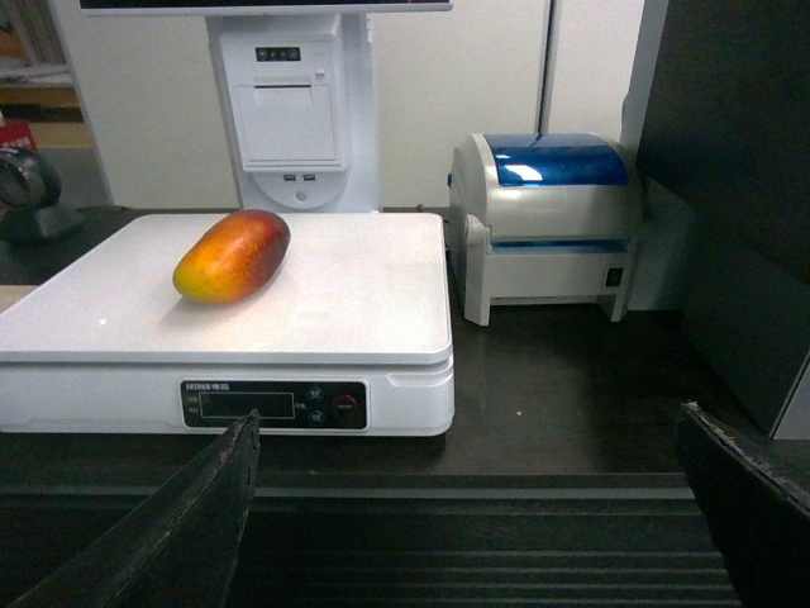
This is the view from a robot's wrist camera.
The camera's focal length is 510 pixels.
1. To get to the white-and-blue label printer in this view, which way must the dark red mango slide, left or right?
Right
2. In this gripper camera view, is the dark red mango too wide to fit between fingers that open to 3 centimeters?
Yes
